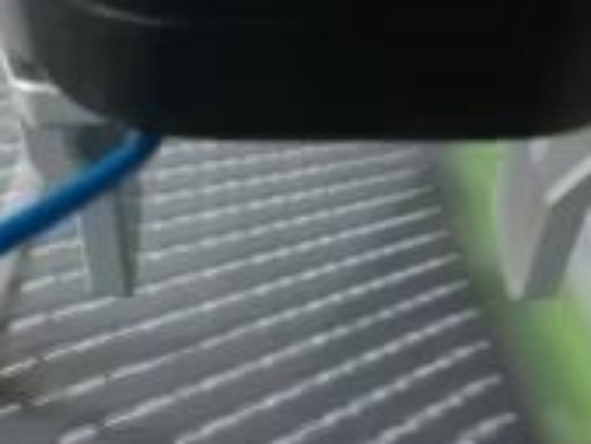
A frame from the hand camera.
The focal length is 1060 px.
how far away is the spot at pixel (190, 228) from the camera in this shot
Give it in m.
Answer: 0.38 metres, roughly.
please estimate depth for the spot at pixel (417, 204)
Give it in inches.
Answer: 19 inches.
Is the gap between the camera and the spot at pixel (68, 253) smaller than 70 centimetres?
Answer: Yes
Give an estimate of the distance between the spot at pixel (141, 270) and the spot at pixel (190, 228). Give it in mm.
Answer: Looks like 41 millimetres.
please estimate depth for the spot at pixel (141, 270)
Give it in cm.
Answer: 35 centimetres from the camera.
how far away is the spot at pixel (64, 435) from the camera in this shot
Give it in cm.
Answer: The camera is 27 centimetres from the spot at pixel (64, 435).
